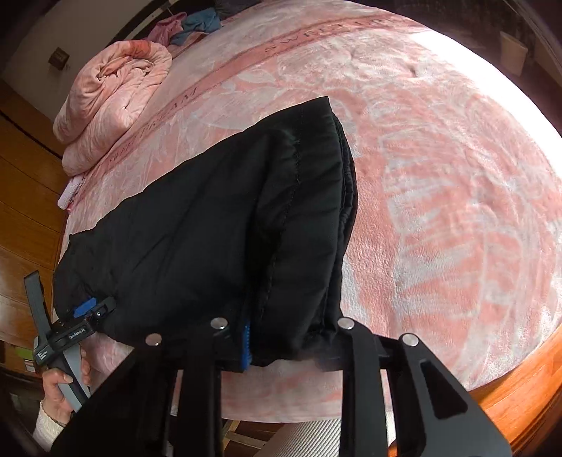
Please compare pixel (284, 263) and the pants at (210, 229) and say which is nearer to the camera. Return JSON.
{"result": "pixel (284, 263)"}

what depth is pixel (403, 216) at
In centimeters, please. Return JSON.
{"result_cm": 12.8}

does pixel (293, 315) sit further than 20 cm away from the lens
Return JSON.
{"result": false}

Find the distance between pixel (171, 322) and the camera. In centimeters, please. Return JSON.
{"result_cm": 15.1}

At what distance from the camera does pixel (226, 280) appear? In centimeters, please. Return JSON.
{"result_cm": 14.1}

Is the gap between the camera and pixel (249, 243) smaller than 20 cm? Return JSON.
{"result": true}

